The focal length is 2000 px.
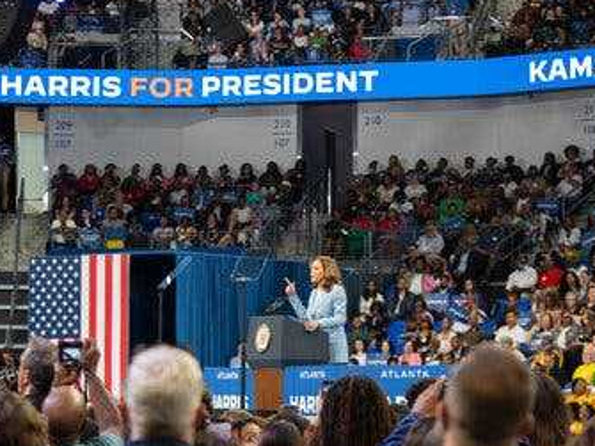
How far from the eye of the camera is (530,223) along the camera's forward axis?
2849 cm

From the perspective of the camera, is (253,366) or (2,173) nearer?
(253,366)

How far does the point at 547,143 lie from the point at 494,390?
2884 cm

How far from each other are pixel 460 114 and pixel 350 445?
27486mm

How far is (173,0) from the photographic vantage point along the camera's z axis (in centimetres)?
3410

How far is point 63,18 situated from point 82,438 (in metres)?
25.5

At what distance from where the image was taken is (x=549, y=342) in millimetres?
22012

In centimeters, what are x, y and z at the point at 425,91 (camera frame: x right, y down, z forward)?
(199, -205, 3120)

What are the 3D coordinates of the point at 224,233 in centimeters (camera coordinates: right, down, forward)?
(-109, 16, 3003)

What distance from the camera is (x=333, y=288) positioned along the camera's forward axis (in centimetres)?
1799

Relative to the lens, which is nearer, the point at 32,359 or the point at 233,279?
the point at 32,359

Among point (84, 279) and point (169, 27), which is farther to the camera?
point (169, 27)

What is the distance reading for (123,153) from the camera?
34927 mm

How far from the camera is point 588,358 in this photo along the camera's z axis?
20.5 meters

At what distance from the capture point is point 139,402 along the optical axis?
16.7 feet

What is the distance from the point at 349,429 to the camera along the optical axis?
6664 millimetres

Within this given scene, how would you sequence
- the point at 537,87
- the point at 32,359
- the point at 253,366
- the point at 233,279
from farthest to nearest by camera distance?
the point at 537,87, the point at 233,279, the point at 253,366, the point at 32,359

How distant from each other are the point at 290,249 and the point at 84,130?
620 centimetres

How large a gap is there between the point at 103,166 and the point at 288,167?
327 cm

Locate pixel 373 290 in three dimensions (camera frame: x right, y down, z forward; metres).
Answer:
(1.01, 0.89, 26.53)

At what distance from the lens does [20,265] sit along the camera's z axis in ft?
101

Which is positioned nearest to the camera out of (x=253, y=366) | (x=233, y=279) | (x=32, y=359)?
(x=32, y=359)

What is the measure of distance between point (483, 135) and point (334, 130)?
2539mm
